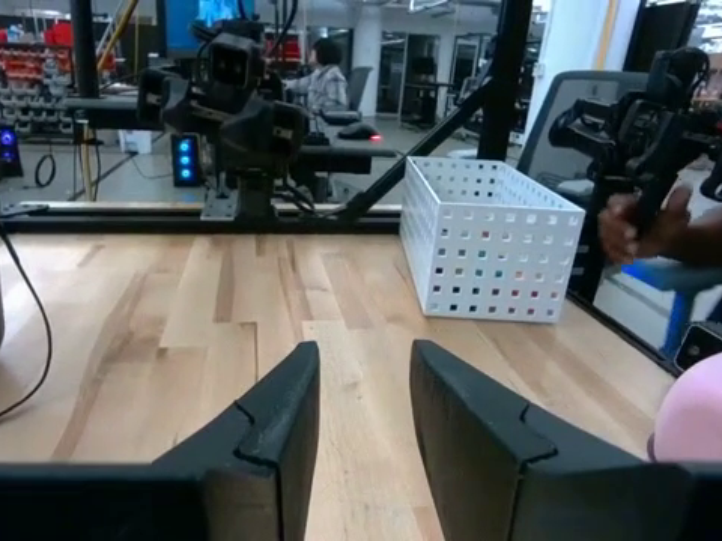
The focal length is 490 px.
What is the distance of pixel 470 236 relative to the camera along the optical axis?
48.6cm

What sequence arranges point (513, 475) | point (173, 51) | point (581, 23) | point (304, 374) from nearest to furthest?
1. point (513, 475)
2. point (304, 374)
3. point (173, 51)
4. point (581, 23)

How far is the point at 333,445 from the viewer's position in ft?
1.079

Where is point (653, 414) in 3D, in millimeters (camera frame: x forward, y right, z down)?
(395, 228, 113)

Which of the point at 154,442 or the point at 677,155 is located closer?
the point at 154,442

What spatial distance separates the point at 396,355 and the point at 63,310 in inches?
13.17

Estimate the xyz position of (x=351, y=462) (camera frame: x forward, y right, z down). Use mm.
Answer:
(317, -7, 125)

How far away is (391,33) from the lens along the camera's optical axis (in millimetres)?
4177

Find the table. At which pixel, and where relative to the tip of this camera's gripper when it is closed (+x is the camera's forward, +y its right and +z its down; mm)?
[351,316], offset (397, -13, 27)

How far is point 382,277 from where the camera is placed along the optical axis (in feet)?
2.015

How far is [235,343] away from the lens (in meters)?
0.440

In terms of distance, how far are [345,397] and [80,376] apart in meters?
0.213

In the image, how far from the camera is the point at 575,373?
1.444ft

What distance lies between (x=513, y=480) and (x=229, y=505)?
3.9 centimetres

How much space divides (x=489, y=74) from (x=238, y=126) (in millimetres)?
408

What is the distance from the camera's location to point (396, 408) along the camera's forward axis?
1.227 ft

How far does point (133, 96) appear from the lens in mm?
1183

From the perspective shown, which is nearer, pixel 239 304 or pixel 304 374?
pixel 304 374
